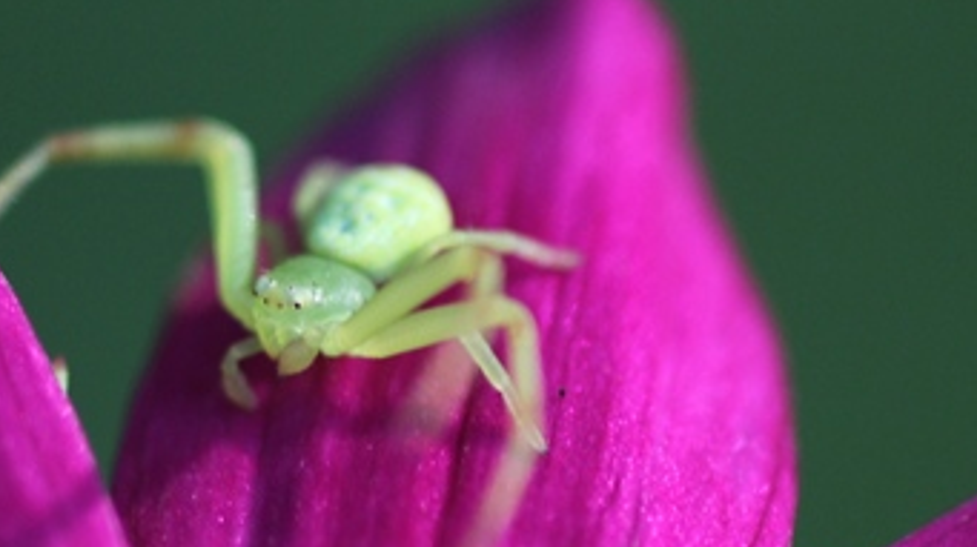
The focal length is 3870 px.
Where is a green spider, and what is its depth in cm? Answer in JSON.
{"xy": [336, 264], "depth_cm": 8.0}
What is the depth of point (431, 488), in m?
0.071
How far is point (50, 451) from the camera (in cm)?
6.6
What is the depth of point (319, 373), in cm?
7.6
